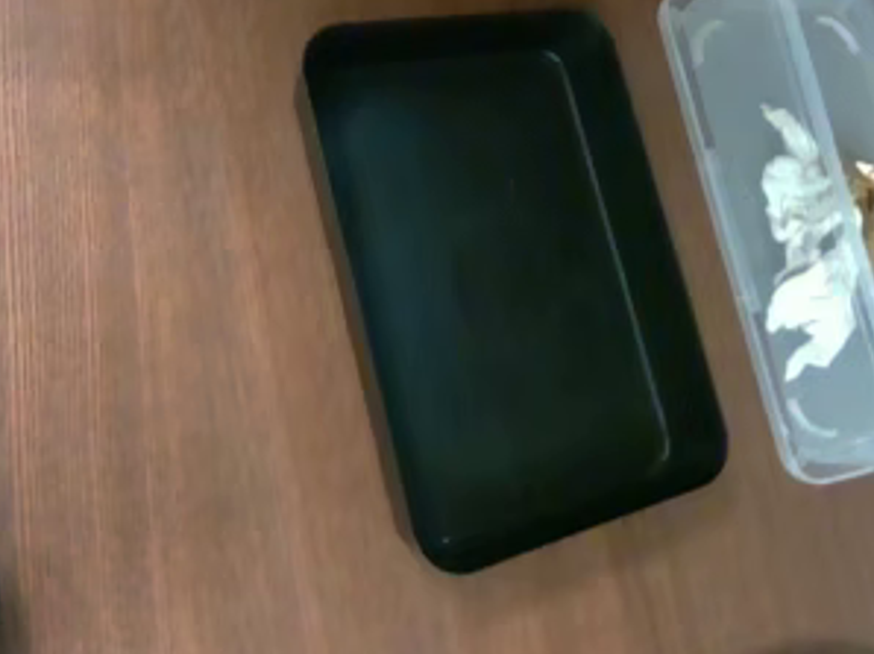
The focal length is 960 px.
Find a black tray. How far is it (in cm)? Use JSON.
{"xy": [526, 327], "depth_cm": 51.5}
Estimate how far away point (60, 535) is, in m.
0.40
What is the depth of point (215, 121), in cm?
47.3
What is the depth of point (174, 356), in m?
0.44
